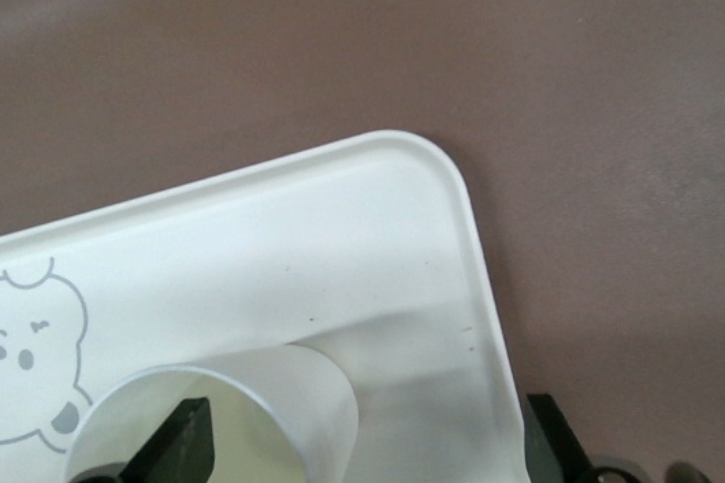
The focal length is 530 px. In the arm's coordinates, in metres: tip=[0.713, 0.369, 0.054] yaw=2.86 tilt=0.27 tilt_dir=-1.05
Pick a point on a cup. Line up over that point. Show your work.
Cup: pixel (285, 418)
Spot straight below the gripper: (401, 366)
Gap right in the picture ≈ -0.020 m
Gap up in the picture ≈ 0.000 m
Picture right, in the arm's axes = (cos(yaw), sin(yaw)) = (cos(2.86), sin(2.86)) = (-0.961, 0.278)
Picture up, in the arm's axes = (-sin(yaw), cos(yaw)) = (-0.278, -0.961)
Move = gap right × picture right + gap up × picture up = -0.020 × (-0.961, 0.278) + 0.000 × (-0.278, -0.961) = (0.019, -0.006) m
Goal = tip + move = (0.713, 0.369) + (0.019, -0.006) = (0.732, 0.363) m
Length of the move = √(0.019² + (-0.006)²) = 0.01992 m
Lined up to begin with (within 0.02 m)? 0.01992 < 0.02, so yes
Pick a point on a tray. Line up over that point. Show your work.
Tray: pixel (339, 249)
Spot straight below the gripper: (401, 366)
Gap right in the picture ≈ -0.026 m
Gap up in the picture ≈ 0.049 m
Picture right, in the arm's axes = (cos(yaw), sin(yaw)) = (cos(2.86), sin(2.86)) = (-0.961, 0.278)
Picture up, in the arm's axes = (-sin(yaw), cos(yaw)) = (-0.278, -0.961)
Move = gap right × picture right + gap up × picture up = -0.026 × (-0.961, 0.278) + 0.049 × (-0.278, -0.961) = (0.011, -0.054) m
Goal = tip + move = (0.713, 0.369) + (0.011, -0.054) = (0.724, 0.315) m
Length of the move = √(0.011² + (-0.054)²) = 0.055 m
Lined up to begin with (within 0.02 m)? 0.055 ≥ 0.02, so no
